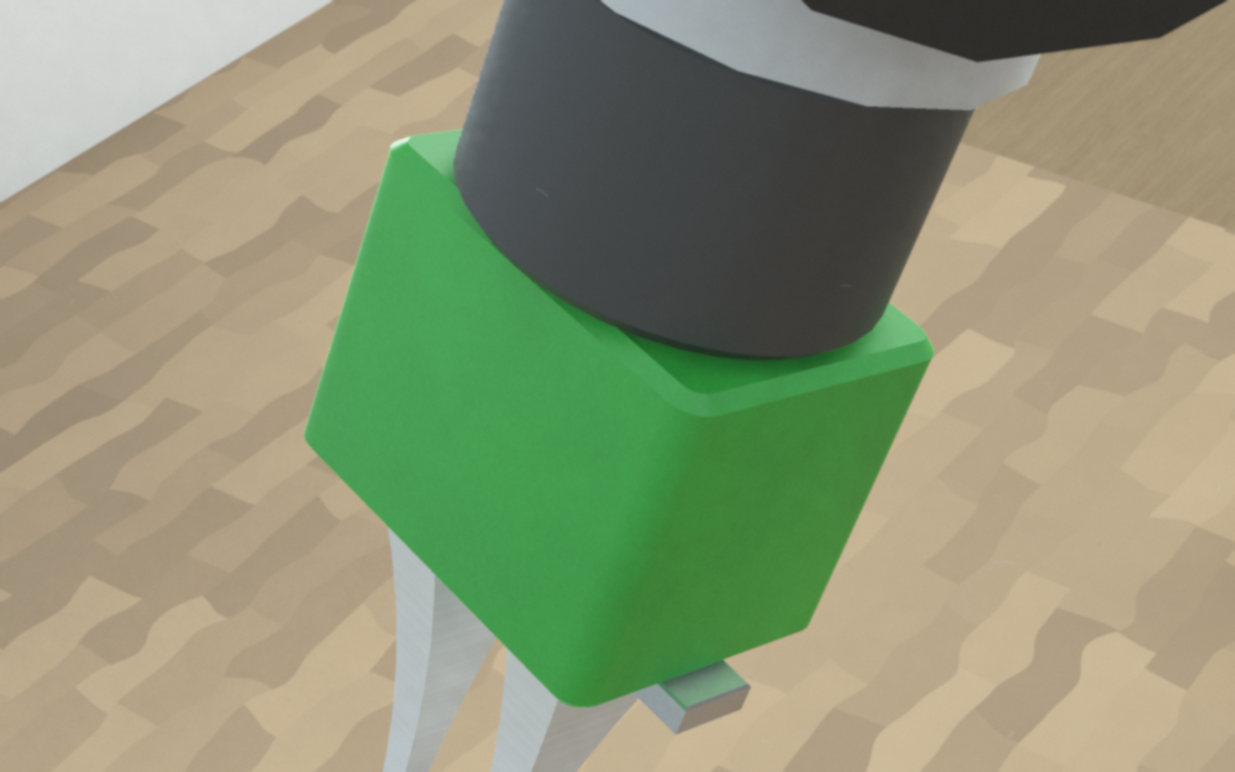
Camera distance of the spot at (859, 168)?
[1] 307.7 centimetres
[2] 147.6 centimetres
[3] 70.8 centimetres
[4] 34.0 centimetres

4

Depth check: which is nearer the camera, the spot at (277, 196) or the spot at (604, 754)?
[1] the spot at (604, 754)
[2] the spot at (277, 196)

1

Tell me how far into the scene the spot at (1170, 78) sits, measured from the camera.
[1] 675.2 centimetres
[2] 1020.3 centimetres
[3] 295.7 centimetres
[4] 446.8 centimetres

3

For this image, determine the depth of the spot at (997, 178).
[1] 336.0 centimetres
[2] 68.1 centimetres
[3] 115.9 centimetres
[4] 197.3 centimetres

3

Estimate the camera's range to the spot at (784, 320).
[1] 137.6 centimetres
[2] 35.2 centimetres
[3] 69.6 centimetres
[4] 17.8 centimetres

2

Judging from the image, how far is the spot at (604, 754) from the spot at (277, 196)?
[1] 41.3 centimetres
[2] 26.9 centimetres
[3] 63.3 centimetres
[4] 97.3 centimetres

1

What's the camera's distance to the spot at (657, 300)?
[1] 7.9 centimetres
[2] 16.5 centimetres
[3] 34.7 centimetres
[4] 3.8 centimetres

3

